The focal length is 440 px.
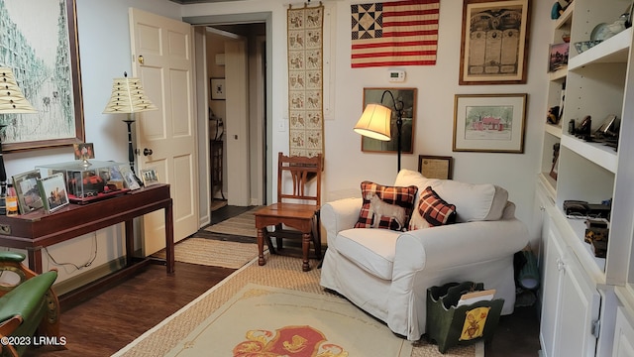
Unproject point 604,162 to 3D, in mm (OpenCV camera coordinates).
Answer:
(1004, -57, 1530)

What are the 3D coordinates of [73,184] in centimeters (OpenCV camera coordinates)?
(-153, 4, 277)

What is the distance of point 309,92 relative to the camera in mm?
3957

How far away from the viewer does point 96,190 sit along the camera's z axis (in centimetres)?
285

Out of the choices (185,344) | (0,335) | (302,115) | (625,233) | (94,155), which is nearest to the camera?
(625,233)

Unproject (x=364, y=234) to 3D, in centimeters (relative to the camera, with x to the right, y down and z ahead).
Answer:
(31, 37, 288)

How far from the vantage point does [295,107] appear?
4016 millimetres

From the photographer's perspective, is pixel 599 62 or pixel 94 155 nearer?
pixel 599 62

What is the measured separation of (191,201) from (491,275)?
9.71ft

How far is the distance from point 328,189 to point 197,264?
1321mm

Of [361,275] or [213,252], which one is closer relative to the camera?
[361,275]

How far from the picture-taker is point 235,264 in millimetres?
3754

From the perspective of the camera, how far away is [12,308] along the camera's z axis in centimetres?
195

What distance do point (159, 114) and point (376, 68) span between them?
195 centimetres

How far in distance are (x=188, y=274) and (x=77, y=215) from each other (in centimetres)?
112

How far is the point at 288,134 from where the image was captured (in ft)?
13.4

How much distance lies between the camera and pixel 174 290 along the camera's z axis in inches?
126

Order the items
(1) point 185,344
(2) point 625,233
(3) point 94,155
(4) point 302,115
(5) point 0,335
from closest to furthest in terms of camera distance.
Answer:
(2) point 625,233 < (5) point 0,335 < (1) point 185,344 < (3) point 94,155 < (4) point 302,115

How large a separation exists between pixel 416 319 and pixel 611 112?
4.74 feet

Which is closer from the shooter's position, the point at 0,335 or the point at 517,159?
the point at 0,335

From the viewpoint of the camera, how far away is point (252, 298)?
9.95 ft

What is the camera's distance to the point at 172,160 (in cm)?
410

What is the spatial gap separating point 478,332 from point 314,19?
2.82 meters
